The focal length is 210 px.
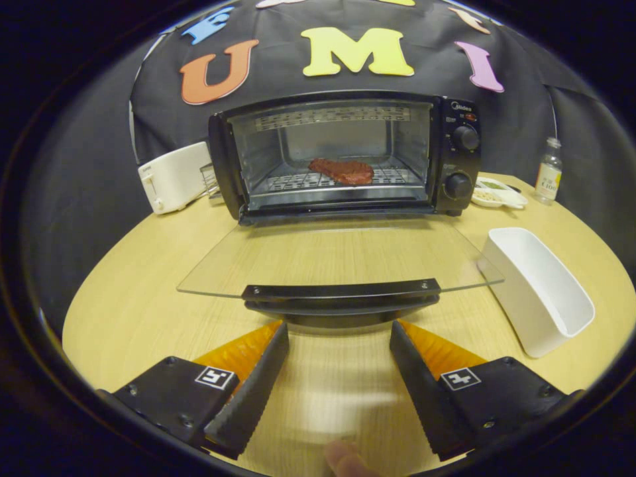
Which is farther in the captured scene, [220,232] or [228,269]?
[220,232]

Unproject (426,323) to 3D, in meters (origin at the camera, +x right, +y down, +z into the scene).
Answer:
(0.086, 0.080, 0.143)

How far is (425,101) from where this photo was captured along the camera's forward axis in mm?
172

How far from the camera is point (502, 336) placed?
0.107 metres

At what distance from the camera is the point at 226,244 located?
27.9cm

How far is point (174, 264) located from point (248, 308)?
0.204 meters

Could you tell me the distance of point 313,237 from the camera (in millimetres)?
264

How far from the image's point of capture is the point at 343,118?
0.264 metres

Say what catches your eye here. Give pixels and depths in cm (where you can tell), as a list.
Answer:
- toaster oven [347,156]: 42.4 cm
- dish [499,194]: 29.5 cm
- rack [208,180]

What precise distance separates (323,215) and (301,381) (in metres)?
0.216

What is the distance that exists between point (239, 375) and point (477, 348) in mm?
168

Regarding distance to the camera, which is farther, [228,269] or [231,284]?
[228,269]

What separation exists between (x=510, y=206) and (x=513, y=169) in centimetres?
52.9

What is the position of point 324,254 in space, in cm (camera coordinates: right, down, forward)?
(0.7, 2.0, 23.4)

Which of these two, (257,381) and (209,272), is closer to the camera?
(257,381)

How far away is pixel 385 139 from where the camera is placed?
0.383 meters

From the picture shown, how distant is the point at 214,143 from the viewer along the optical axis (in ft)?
0.733

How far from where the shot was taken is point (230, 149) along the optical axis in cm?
23.5
